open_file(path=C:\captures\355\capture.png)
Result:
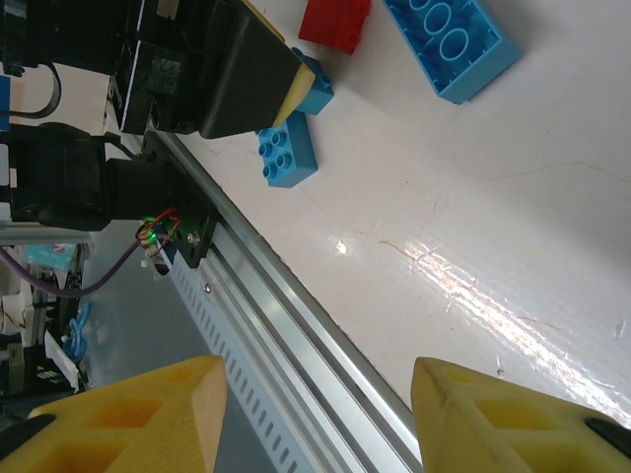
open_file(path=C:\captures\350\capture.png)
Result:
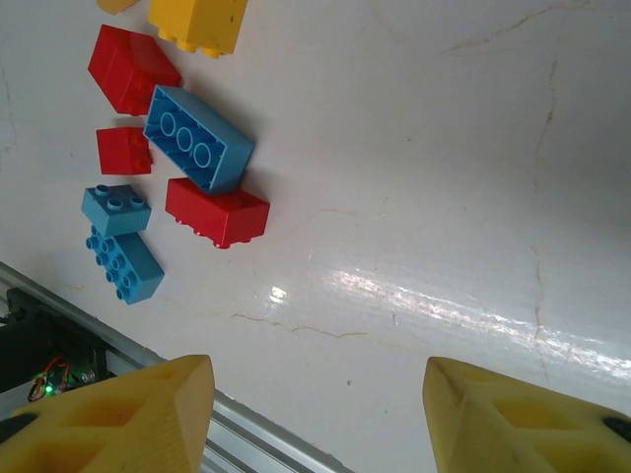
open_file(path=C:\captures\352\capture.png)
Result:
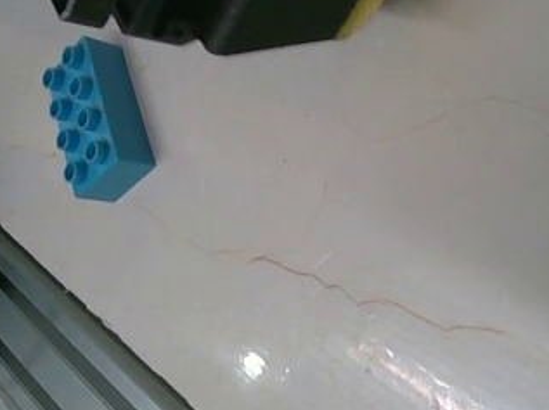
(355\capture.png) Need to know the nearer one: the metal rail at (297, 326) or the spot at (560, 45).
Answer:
The spot at (560, 45) is in front.
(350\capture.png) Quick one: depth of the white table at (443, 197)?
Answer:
I'd say 160 mm.
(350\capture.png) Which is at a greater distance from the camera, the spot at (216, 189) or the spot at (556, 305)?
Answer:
My answer is the spot at (216, 189).
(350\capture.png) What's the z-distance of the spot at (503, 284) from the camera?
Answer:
153 mm or so.
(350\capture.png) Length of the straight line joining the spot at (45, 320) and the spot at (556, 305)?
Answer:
Estimated: 452 mm.
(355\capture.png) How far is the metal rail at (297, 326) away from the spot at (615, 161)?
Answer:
Somewhere around 206 mm.
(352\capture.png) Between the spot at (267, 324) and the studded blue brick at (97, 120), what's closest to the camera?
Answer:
The closer one is the spot at (267, 324).
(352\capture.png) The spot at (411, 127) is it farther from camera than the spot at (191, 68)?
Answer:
no
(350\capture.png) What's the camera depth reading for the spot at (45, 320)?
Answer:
About 398 mm.
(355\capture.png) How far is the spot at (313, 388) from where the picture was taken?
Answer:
265 mm.
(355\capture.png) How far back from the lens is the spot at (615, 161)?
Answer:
The camera is 140 mm from the spot at (615, 161).
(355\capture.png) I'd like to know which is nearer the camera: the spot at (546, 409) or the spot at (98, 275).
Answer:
The spot at (546, 409) is nearer.
